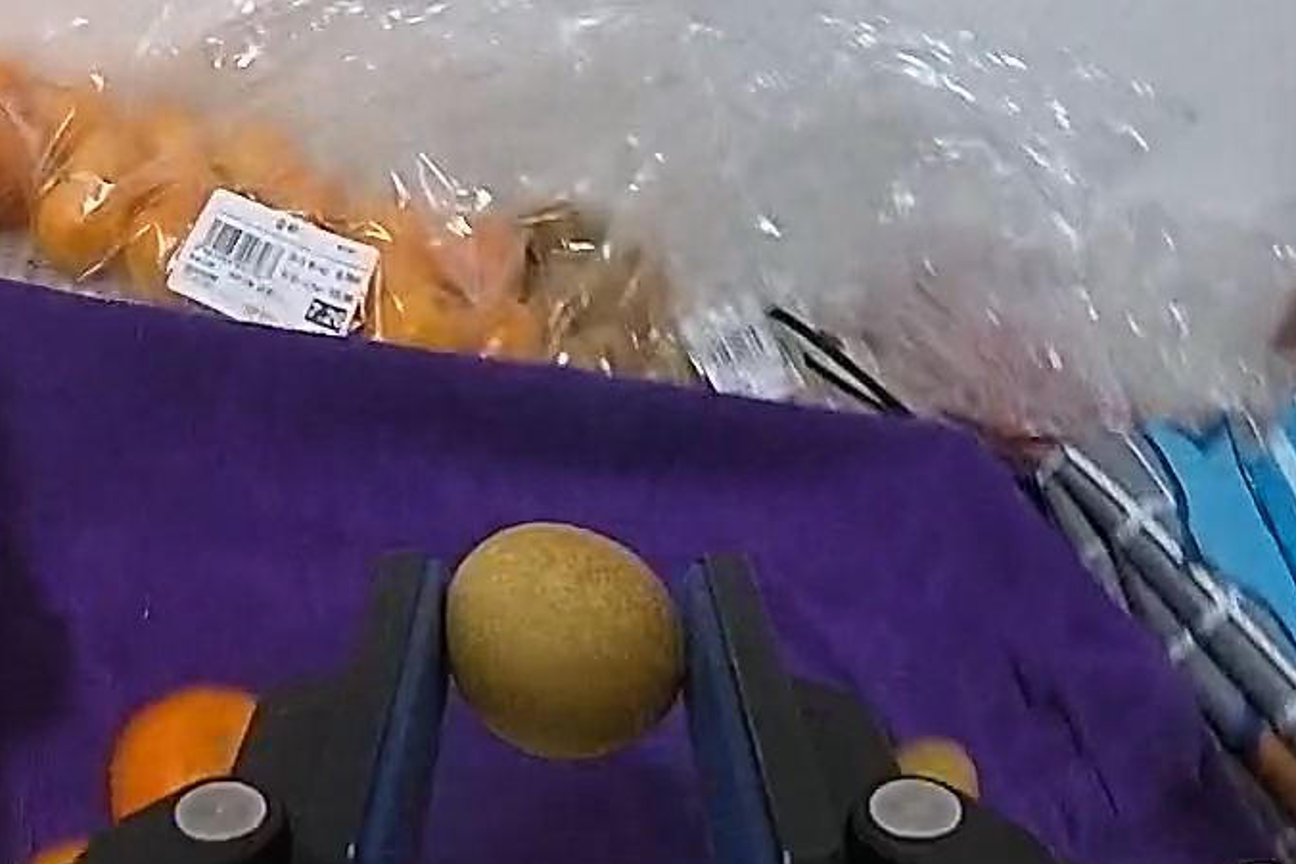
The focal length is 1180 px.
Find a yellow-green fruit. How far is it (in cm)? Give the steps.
Location: (562, 621)
Edge pixels: (563, 525), (563, 759)
Size in the image = 759 - 525 = 234 px
True size ~ 2.4 cm
Distance from the camera = focal length * true size / size in the image = 1180 * 2.4 / 234 = 12.1 cm
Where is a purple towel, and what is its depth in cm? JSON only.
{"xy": [94, 510], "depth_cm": 26.2}
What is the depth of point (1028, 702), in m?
0.324
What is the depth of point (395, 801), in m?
0.083
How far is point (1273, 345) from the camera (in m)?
0.588
